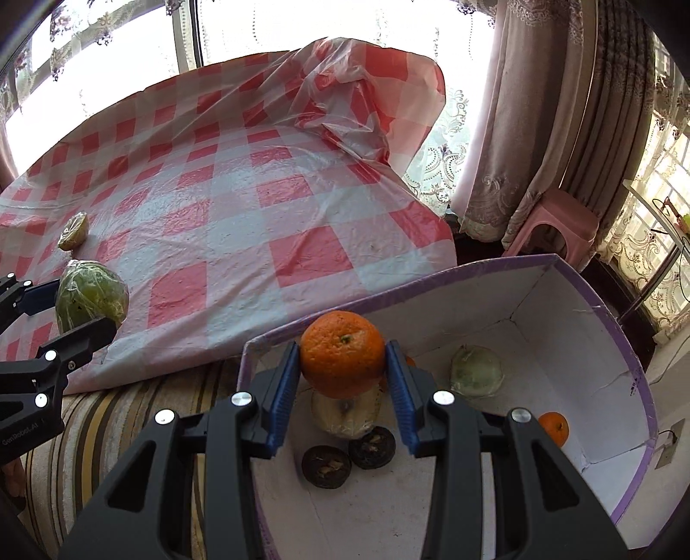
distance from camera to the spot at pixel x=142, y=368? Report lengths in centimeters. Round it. The spot at pixel x=142, y=368 is at a depth of 14 cm.
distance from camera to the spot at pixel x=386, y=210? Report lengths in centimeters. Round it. The spot at pixel x=386, y=210 is at a depth of 24 cm.
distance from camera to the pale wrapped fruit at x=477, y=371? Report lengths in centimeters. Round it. The pale wrapped fruit at x=477, y=371 is at a depth of 22 cm.
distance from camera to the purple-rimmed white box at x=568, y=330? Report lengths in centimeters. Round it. The purple-rimmed white box at x=568, y=330 is at a depth of 21 cm.
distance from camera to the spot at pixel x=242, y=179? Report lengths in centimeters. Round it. The spot at pixel x=242, y=179 is at a depth of 29 cm.
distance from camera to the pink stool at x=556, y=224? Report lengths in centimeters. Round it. The pink stool at x=556, y=224 is at a depth of 74 cm.
